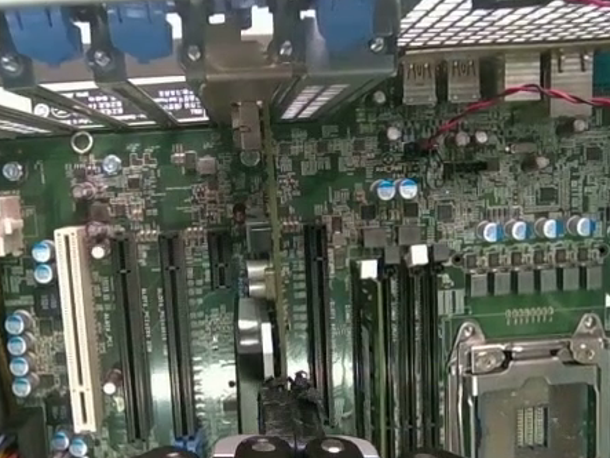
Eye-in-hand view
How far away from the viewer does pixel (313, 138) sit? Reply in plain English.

Pixel (313, 138) sits about 9.2 inches away.

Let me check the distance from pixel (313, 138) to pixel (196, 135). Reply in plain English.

Approximately 2.0 inches.

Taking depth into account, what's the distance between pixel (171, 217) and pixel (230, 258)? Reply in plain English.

I get 1.2 inches.

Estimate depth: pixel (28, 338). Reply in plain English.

I'd estimate 8.7 inches.

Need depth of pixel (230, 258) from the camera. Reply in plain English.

About 9.1 inches.

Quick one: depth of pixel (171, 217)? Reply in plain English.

Pixel (171, 217) sits about 9.0 inches away.

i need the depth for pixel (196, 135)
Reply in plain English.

Looks like 8.9 inches.

